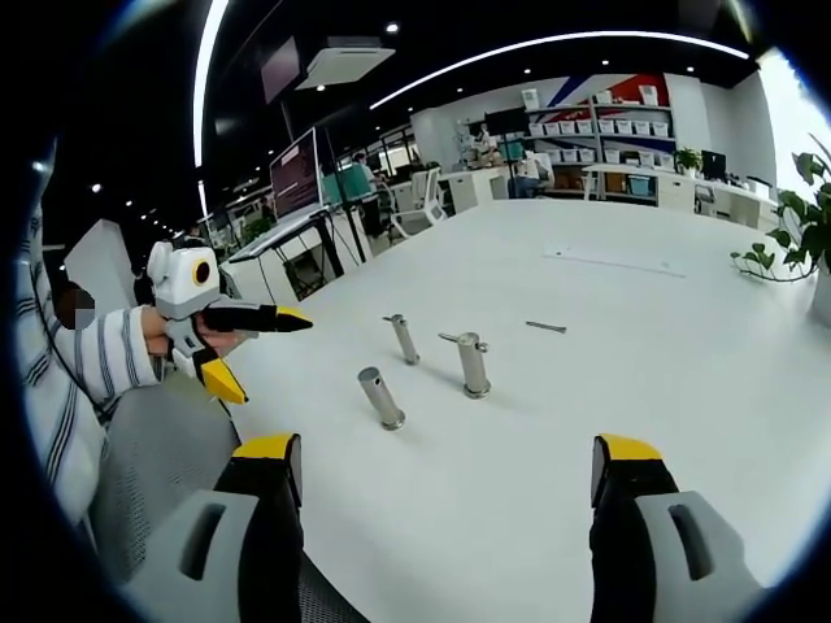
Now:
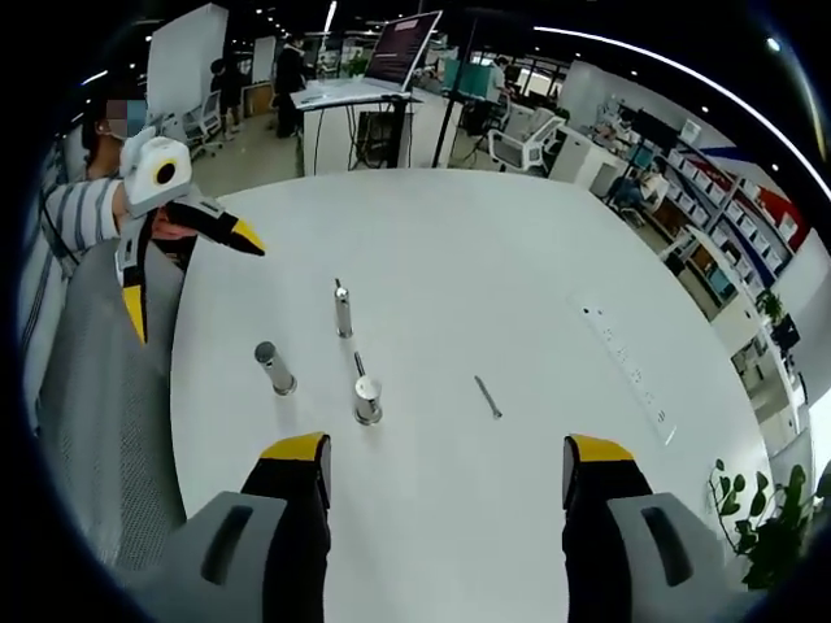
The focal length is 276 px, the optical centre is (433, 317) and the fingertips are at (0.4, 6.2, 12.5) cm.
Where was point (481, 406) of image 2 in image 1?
[546, 334]
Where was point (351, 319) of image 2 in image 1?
[412, 344]
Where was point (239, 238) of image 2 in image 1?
[285, 317]
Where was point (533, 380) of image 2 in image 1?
[564, 302]
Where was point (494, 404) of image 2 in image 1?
[554, 327]
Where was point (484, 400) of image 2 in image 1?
[545, 330]
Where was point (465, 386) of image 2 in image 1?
[525, 330]
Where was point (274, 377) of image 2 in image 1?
[382, 410]
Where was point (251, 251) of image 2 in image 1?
[300, 326]
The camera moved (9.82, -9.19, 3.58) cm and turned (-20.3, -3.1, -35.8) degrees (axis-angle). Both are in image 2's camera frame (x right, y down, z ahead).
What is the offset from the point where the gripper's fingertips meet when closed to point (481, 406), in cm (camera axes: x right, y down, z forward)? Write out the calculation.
Match in image 1: (546, 334)
Lens distortion: small
With the camera's turn undone = (546, 334) rotated by (20.3, 3.1, 35.8) degrees = (560, 310)
Parallax in y = 310 - 406 = -96 px
Pixels from centre = 310 - 317 = -7 px
Depth = (focal length * move down - pixels from centre * move ahead) / parallax = (276 * (-9.19) - (-7) * 3.58) / (-96) = (-2536.44 - (-25.06)) / (-96) = -2511.38 / (-96) = 26.2 cm
Right of the camera: about 4.8 cm
Down from the camera: about 8.8 cm
From the fingertips = (right, down, depth) - fingertips = (4.8, 8.8, 26.2) - (0.4, 6.2, 12.5) = (4.4, 2.6, 13.7) cm
Would the fingertips close on that exact spot? no
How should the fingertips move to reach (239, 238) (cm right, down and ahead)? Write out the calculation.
Match in image 1: (285, 317)
Lens distortion: too large to triangulate
Estimated depth: about 22.4 cm
Right of the camera: about -20.0 cm
Down from the camera: about -8.2 cm
From the fingertips = (right, down, depth) - fingertips = (-20.0, -8.2, 22.4) - (0.4, 6.2, 12.5) = (-20.4, -14.4, 9.9) cm
Would the fingertips close on that exact spot? no
